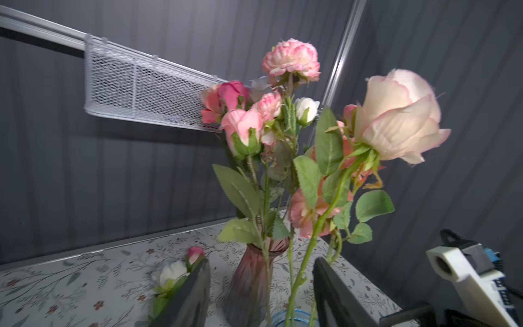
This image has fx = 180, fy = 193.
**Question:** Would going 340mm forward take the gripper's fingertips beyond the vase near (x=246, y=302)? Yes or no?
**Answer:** yes

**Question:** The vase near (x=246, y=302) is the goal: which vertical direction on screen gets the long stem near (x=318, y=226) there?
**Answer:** down

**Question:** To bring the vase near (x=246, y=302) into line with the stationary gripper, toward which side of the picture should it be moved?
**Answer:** right

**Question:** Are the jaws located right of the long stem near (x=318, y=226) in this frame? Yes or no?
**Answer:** no

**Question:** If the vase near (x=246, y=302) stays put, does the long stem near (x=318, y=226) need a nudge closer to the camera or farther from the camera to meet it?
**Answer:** farther

